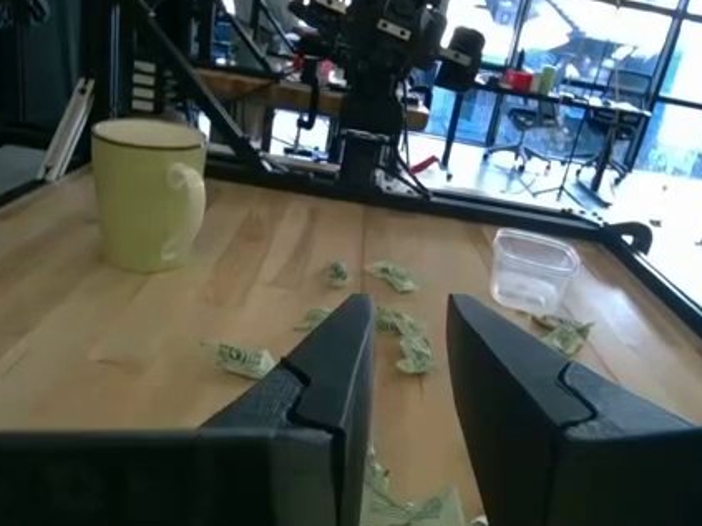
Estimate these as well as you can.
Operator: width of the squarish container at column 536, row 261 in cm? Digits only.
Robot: 7.3
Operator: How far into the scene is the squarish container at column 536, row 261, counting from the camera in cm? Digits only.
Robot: 52.8
